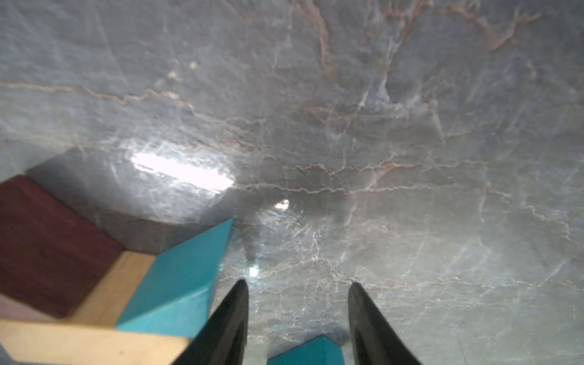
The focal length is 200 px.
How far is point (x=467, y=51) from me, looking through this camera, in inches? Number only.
2.6
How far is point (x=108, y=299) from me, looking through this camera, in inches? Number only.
3.0
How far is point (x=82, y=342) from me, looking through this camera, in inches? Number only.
2.8
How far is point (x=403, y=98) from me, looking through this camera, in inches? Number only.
2.8
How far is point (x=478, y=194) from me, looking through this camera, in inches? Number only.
3.6
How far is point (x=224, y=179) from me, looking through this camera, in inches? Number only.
3.1
